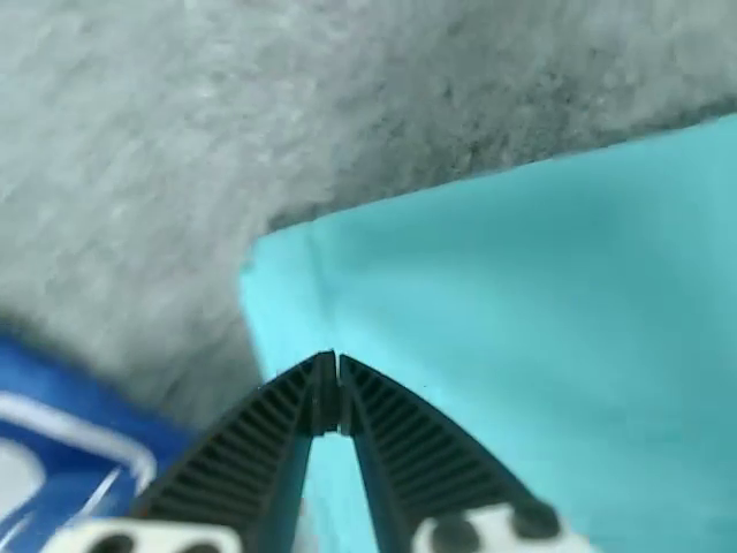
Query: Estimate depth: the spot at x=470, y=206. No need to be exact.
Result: 0.16 metres.
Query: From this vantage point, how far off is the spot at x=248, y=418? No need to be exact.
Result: 0.10 metres.
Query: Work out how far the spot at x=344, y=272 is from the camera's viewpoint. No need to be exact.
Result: 0.17 metres.
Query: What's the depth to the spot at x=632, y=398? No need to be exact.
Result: 0.16 metres.
